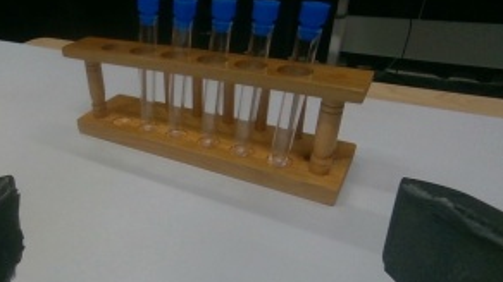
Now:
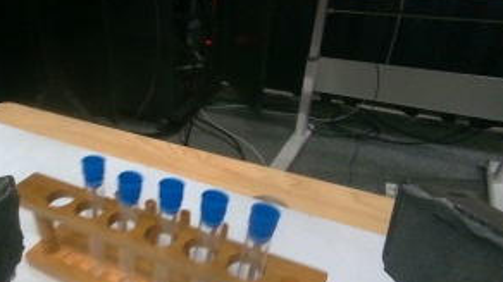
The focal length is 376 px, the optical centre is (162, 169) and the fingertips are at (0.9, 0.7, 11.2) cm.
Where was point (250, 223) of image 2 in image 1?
[300, 16]
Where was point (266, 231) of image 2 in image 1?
[316, 20]
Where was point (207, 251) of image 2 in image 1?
[257, 64]
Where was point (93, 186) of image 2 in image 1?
[148, 21]
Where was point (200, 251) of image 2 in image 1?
[250, 64]
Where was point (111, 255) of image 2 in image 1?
[160, 116]
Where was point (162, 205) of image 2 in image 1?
[215, 19]
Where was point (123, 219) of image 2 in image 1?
[174, 54]
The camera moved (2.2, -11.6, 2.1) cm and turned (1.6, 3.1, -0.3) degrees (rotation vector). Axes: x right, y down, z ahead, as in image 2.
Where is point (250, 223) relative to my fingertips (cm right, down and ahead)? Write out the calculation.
In image 1: (300, 16)
Lens distortion: small
Without the rotation = (300, 16) rotated by (-1.6, -3.1, 0.3) degrees = (277, 31)
Shift in y = 31 − 223 = -192 px
Pixels from centre = 31 − 169 = -138 px
Depth = (focal length × move down − pixels from centre × move ahead) / shift = (376 × (-11.6) − (-138) × 2.1) / (-192) = (-4361.6 − (-289.8)) / (-192) = -4071.8 / (-192) = 21.2 cm
Right of the camera = (x − centre x) × depth / focal length = (250 − 162) × 21.2 / 376 = 5.0 cm
Down from the camera = (y − centre y) × depth / focal length = (223 − 169) × 21.2 / 376 = 3.0 cm
Offset = (right, down, depth) − fingertips = (5.0, 3.0, 21.2) − (0.9, 0.7, 11.2) = (4.1, 2.3, 10.0) cm
Between the fingers? no
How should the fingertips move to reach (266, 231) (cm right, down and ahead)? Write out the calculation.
In image 1: (316, 20)
Lens distortion: small
Without the rotation = (316, 20) rotated by (-1.6, -3.1, 0.3) degrees = (292, 36)
Shift in y = 36 − 231 = -195 px
Pixels from centre = 36 − 169 = -133 px
Depth = (focal length × move down − pixels from centre × move ahead) / shift = (376 × (-11.6) − (-133) × 2.1) / (-195) = (-4361.6 − (-279.3)) / (-195) = -4082.3 / (-195) = 20.9 cm
Right of the camera = (x − centre x) × depth / focal length = (266 − 162) × 20.9 / 376 = 5.8 cm
Down from the camera = (y − centre y) × depth / focal length = (231 − 169) × 20.9 / 376 = 3.4 cm
Offset = (right, down, depth) − fingertips = (5.8, 3.4, 20.9) − (0.9, 0.7, 11.2) = (4.9, 2.7, 9.7) cm
Between the fingers? no
